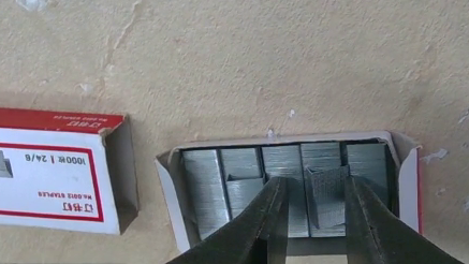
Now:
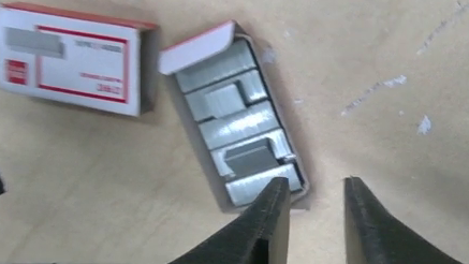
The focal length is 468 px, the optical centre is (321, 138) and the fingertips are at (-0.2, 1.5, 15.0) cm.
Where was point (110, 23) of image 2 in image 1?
[64, 129]
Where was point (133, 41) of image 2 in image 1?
[98, 150]
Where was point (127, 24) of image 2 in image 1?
[86, 126]
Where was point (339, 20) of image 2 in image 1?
[358, 92]
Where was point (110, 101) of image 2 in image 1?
[81, 221]
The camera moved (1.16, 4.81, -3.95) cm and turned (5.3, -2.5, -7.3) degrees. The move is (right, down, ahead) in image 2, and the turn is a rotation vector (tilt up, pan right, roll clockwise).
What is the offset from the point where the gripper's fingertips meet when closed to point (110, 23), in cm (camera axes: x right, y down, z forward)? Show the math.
In image 1: (64, 129)
Lens distortion: small
Without the rotation = (64, 129) rotated by (-5.3, 2.5, 7.3) degrees = (90, 141)
Parallax in y = 141 - 23 = 118 px
Pixels from centre = 141 - 138 = 3 px
Depth = (focal length · move down - pixels from centre · move ahead) / parallax = (468 · 4.81 - 3 · (-3.95)) / 118 = (2251.08 - (-11.85)) / 118 = 2262.93 / 118 = 19.2 cm
Right of the camera = (x - centre x) · depth / focal length = (110 - 321) · 19.2 / 468 = -8.7 cm
Down from the camera = (y - centre y) · depth / focal length = (23 - 138) · 19.2 / 468 = -4.7 cm
From the fingertips = (right, down, depth) - fingertips = (-8.7, -4.7, 19.2) - (-0.2, 1.5, 15.0) = (-8.5, -6.2, 4.2) cm
Between the fingers? no
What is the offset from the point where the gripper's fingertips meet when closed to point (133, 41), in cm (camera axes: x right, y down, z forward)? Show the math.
In image 1: (98, 150)
Lens distortion: small
Without the rotation = (98, 150) rotated by (-5.3, 2.5, 7.3) degrees = (119, 166)
Parallax in y = 166 - 41 = 125 px
Pixels from centre = 166 - 138 = 28 px
Depth = (focal length · move down - pixels from centre · move ahead) / parallax = (468 · 4.81 - 28 · (-3.95)) / 125 = (2251.08 - (-110.6)) / 125 = 2361.68 / 125 = 18.9 cm
Right of the camera = (x - centre x) · depth / focal length = (133 - 321) · 18.9 / 468 = -7.6 cm
Down from the camera = (y - centre y) · depth / focal length = (41 - 138) · 18.9 / 468 = -3.9 cm
From the fingertips = (right, down, depth) - fingertips = (-7.6, -3.9, 18.9) - (-0.2, 1.5, 15.0) = (-7.4, -5.4, 3.9) cm
Between the fingers? no
